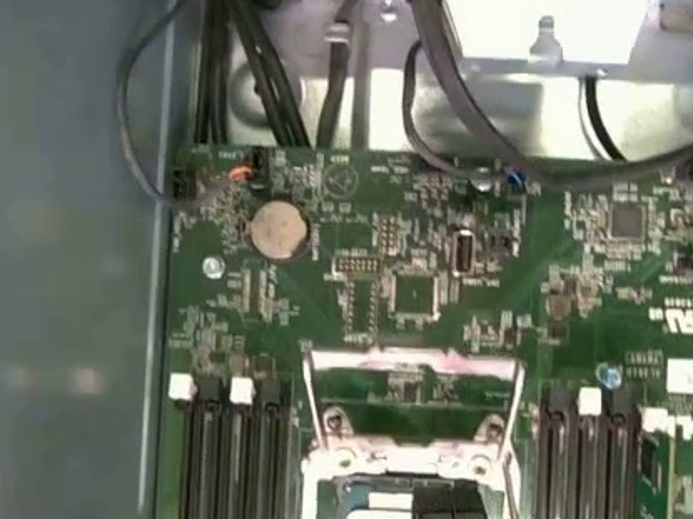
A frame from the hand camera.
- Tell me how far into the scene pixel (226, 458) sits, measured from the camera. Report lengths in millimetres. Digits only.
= 236
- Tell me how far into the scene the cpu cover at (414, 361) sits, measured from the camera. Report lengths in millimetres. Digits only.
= 232
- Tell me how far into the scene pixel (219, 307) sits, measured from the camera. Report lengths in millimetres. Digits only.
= 243
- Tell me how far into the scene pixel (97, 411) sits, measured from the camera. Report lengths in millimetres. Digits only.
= 205
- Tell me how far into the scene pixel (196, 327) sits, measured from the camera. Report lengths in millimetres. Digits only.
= 244
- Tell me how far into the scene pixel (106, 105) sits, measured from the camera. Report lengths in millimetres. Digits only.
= 200
